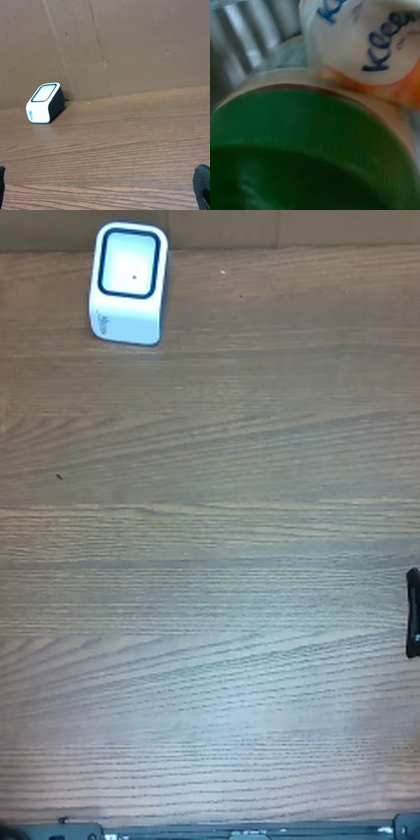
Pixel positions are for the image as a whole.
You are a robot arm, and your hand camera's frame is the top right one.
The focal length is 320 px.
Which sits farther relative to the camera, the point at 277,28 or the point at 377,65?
the point at 277,28

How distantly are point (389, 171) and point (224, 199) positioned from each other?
3.6cm

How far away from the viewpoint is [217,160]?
6.5cm

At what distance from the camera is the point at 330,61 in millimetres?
80

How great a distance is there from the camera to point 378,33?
0.071m

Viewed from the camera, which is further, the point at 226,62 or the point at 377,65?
the point at 226,62

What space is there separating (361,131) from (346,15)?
2.7 centimetres

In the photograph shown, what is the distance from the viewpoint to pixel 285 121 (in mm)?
66

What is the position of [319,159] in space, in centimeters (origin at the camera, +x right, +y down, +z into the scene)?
(0.1, 1.0, 6.1)

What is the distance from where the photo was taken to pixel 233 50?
0.145m

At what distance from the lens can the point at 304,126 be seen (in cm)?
6.6

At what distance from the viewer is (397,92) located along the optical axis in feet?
0.275

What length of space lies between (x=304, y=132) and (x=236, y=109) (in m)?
0.018

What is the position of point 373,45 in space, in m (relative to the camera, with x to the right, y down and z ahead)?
(0.014, -0.014, 0.074)

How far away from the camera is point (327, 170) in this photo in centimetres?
6.2
